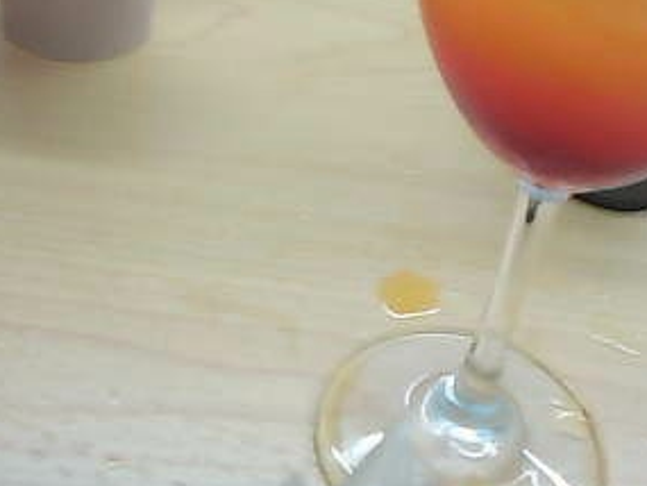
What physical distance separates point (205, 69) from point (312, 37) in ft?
0.169

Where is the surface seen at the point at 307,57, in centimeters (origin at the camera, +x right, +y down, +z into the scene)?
(-0.7, -7.3, 40.3)

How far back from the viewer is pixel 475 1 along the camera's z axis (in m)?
0.163

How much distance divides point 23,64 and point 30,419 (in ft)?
0.516

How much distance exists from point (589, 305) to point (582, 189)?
0.440 ft

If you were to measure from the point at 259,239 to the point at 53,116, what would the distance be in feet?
0.290

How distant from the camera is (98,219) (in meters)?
0.317

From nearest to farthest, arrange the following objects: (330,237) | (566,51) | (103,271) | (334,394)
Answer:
(566,51) < (334,394) < (103,271) < (330,237)

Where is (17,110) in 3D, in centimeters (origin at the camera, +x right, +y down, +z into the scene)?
(-10.2, -4.5, 35.2)

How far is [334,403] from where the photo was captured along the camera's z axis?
10.75 inches

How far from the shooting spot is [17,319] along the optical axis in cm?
28.4

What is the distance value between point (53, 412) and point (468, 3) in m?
0.155

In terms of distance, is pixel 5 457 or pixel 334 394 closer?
pixel 5 457

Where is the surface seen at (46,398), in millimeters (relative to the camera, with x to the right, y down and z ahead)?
(-68, 38, 266)

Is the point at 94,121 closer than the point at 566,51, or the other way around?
the point at 566,51

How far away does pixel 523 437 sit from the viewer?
269mm

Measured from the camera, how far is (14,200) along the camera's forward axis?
0.319m

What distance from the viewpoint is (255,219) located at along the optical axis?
326 millimetres

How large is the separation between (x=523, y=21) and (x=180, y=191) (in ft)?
0.625

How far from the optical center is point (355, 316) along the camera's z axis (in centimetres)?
30.0

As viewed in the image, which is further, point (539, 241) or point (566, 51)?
point (539, 241)

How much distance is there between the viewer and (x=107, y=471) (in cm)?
25.3

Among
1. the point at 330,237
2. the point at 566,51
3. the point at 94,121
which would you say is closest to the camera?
the point at 566,51
